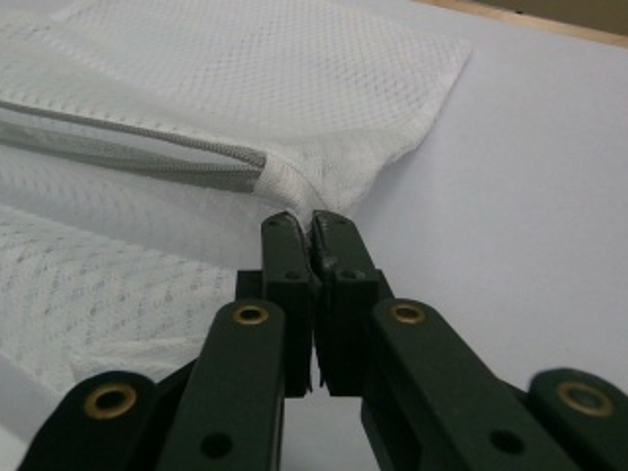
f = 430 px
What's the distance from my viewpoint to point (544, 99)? The camera is 29 centimetres from point (544, 99).
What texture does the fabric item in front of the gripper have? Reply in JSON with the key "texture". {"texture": "mesh with small holes"}
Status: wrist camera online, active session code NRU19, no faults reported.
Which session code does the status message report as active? The active session code is NRU19.
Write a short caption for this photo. Gripper at a zippered laundry bag
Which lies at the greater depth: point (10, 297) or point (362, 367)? Point (10, 297).
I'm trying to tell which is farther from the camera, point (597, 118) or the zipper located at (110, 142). Point (597, 118).
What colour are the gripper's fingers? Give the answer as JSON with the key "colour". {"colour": "black"}
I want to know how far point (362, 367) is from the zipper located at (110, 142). Just about 16 centimetres.
